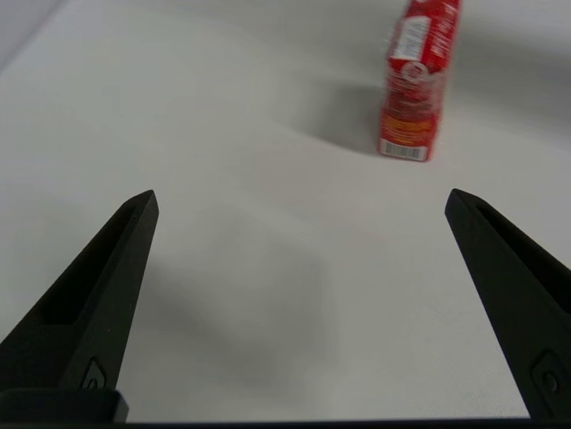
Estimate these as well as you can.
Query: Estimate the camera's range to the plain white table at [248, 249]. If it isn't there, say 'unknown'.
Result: Looking through the camera, the plain white table at [248, 249] is about 26.0 centimeters away.
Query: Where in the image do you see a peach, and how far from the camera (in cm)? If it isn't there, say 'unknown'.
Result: unknown
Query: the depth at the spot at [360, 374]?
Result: From the lens, the spot at [360, 374] is about 21.5 centimeters away.
